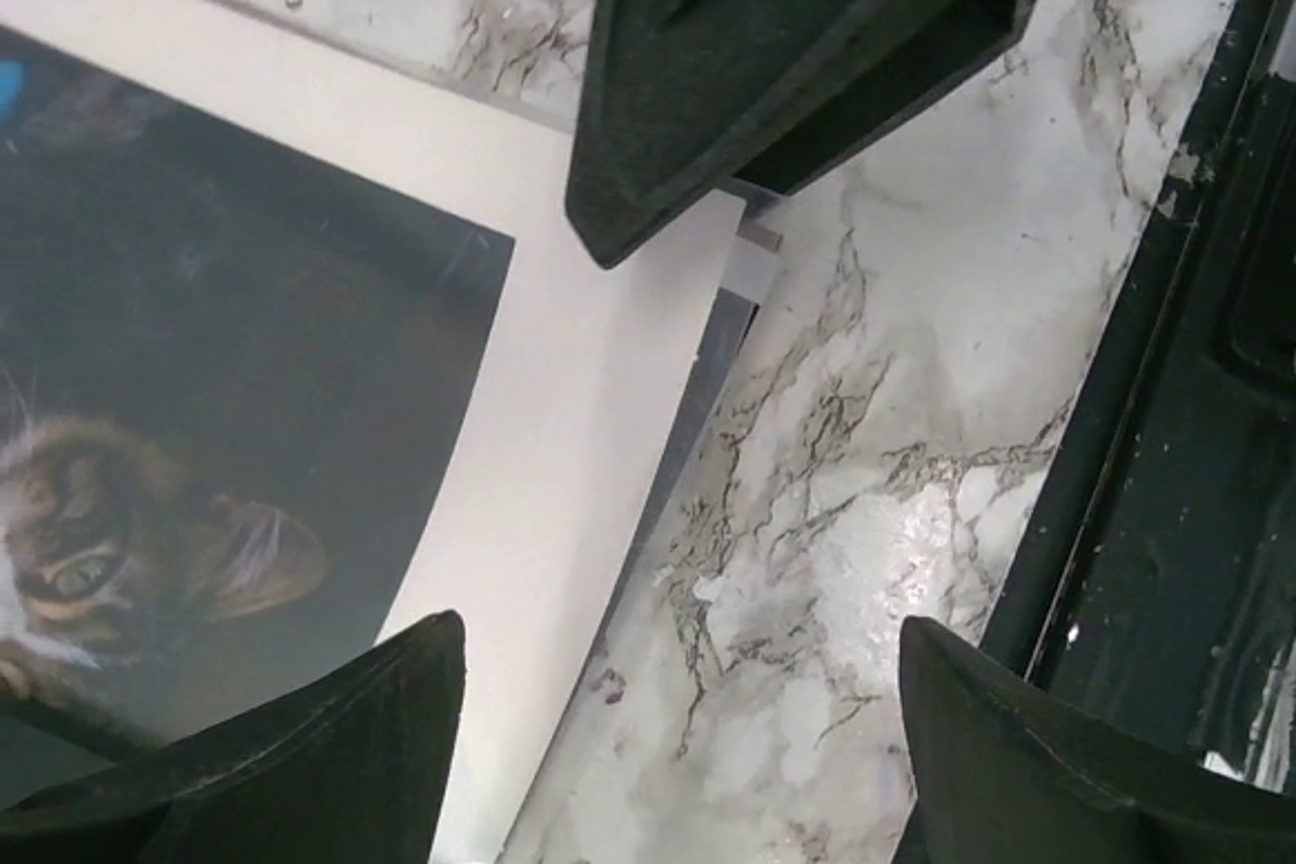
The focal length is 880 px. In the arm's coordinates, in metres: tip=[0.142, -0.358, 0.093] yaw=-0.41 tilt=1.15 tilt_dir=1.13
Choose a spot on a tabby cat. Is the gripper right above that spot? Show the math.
Tabby cat: pixel (125, 555)
Spot straight below the gripper: (669, 683)
Error right in the image ≈ -0.137 m
Error up in the image ≈ 0.030 m
Image right, in the arm's axes = (cos(yaw), sin(yaw)) = (cos(-0.41), sin(-0.41)) = (0.917, -0.399)
Image up, in the arm's axes = (-sin(yaw), cos(yaw)) = (0.399, 0.917)
Move = error right · image right + error up · image up = -0.137 · (0.917, -0.399) + 0.030 · (0.399, 0.917) = (-0.114, 0.082) m
Target = tip + move = (0.142, -0.358) + (-0.114, 0.082) = (0.028, -0.276) m
Distance to move = √((-0.114)² + 0.082²) = 0.140 m
Lined up (within 0.02 m)? 0.140 ≥ 0.02, so no
